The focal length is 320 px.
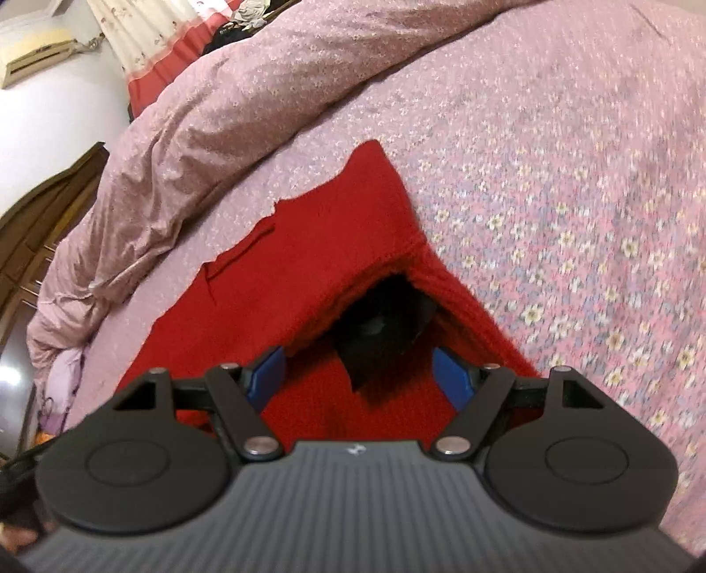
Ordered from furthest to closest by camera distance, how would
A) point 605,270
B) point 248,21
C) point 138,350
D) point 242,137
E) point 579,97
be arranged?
point 248,21 → point 242,137 → point 138,350 → point 579,97 → point 605,270

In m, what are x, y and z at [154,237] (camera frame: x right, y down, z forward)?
(-0.418, -0.068, 0.577)

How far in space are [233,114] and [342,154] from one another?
0.238m

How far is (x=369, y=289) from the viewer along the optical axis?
17.7 centimetres

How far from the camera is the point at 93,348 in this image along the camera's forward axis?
2.133 feet

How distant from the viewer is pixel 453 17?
1.331 feet

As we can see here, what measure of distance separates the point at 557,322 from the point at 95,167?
7.554 feet

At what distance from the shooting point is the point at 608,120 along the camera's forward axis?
0.588 feet

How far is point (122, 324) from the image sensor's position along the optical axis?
1.875ft

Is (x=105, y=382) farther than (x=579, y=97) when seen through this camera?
Yes

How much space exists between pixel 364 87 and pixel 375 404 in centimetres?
48.9

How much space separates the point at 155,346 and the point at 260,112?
39.5 cm

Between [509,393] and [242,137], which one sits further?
[242,137]

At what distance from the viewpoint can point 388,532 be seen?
0.117 feet

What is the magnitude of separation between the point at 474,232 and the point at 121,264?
0.706 meters

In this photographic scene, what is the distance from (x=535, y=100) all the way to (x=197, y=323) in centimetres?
41.6

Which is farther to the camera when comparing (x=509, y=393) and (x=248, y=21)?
(x=248, y=21)

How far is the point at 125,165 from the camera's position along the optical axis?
54.1 cm

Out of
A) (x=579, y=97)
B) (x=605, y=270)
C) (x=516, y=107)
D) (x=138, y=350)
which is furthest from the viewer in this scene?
(x=138, y=350)

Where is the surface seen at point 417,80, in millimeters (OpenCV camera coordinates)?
(81, -259, 388)

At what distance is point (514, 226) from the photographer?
18.9 cm

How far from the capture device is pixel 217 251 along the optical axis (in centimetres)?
44.7

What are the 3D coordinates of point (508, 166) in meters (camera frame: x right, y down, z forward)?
(0.113, -0.078, 0.218)
